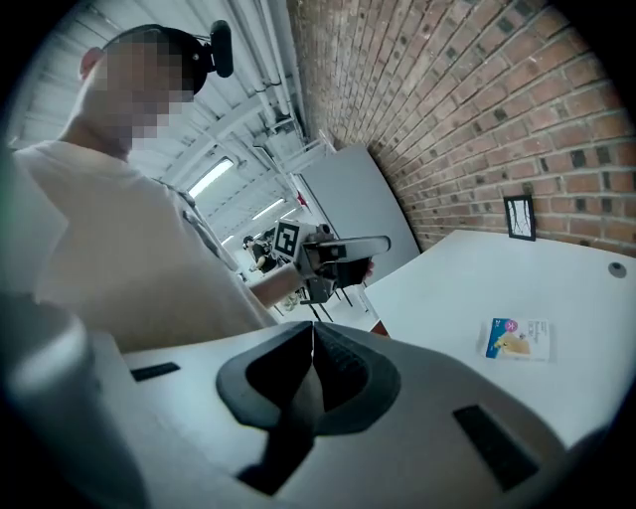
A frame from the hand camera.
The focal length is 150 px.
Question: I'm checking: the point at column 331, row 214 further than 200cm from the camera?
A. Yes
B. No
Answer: B

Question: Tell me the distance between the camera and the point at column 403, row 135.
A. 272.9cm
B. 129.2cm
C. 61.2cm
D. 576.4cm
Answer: C

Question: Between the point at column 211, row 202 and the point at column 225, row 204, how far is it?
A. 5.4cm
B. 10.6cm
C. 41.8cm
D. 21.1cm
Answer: C

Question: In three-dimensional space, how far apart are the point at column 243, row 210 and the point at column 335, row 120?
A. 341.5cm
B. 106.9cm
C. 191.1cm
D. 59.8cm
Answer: A

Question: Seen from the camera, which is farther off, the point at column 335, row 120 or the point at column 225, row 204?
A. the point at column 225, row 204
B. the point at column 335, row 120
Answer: A

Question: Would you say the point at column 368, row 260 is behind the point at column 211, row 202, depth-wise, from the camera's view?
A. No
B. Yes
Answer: A

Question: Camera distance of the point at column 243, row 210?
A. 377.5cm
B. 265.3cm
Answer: A

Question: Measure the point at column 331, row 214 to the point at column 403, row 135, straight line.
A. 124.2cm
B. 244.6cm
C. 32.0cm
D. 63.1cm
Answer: D

